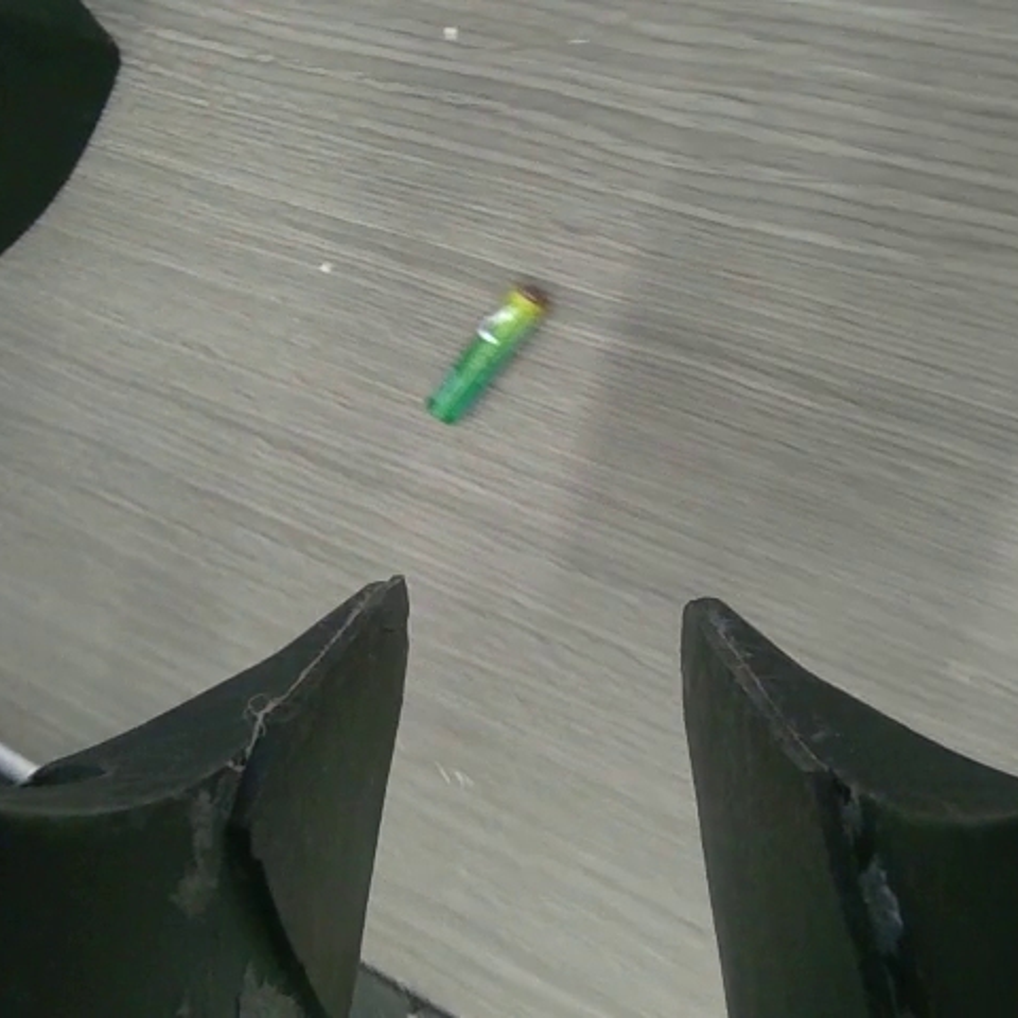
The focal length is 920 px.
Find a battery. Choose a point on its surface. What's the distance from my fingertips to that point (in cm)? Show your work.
Where the fingertips would meet: pixel (540, 616), depth ≈ 14.9 cm
Battery: pixel (486, 355), depth ≈ 24.5 cm
Ahead = object depth - fingertip depth = 24.5 - 14.9 = 9.6 cm
Right of the fingertips ≈ -1.6 cm
Down from the fingertips ≈ -5.9 cm
Distance = sqrt(ahead^2 + right^2 + down^2) = sqrt(9.6^2 + (-1.6)^2 + (-5.9)^2) = 11.4 cm
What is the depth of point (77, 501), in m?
0.32
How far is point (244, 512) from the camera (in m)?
0.29
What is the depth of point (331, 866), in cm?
10.2
